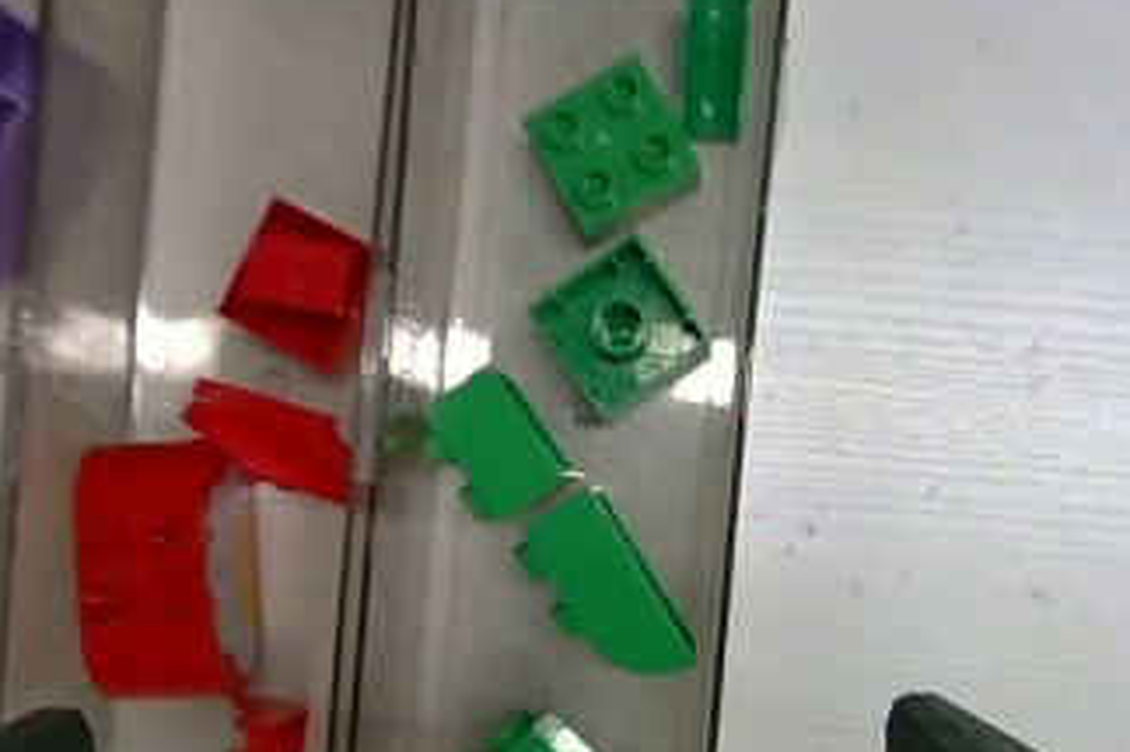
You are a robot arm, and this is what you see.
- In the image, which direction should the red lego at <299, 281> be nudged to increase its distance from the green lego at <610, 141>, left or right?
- Left.
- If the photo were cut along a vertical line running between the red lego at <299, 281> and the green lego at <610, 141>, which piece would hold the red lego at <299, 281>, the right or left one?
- Left.
